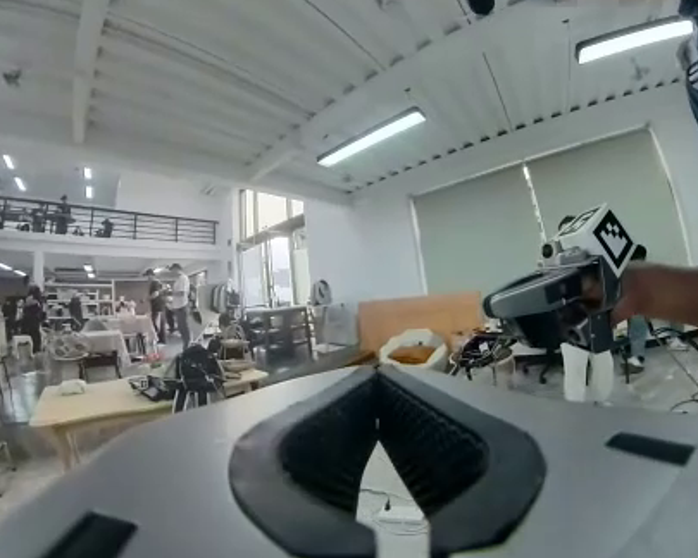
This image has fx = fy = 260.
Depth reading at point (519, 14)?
0.92 m
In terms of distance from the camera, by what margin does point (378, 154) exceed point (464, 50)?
1.79 m
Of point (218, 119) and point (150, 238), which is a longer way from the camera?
Point (150, 238)
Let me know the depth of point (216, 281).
5.72 m
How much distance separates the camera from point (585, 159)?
2.23 m
